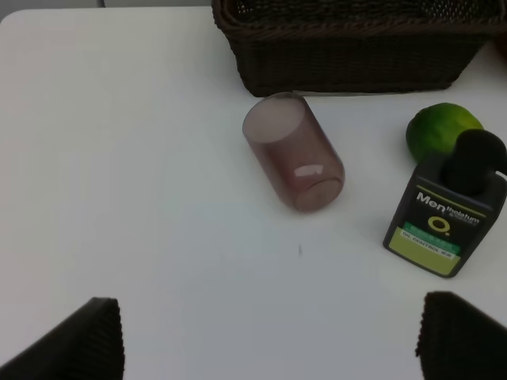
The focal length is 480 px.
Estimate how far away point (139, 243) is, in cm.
42.2
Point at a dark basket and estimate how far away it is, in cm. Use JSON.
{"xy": [356, 47], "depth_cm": 47.1}
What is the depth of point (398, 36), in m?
0.458
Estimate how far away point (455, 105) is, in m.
0.460
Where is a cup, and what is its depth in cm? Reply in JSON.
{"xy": [293, 162], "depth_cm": 40.5}
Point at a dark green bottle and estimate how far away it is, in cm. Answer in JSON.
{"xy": [447, 214], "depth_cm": 34.1}
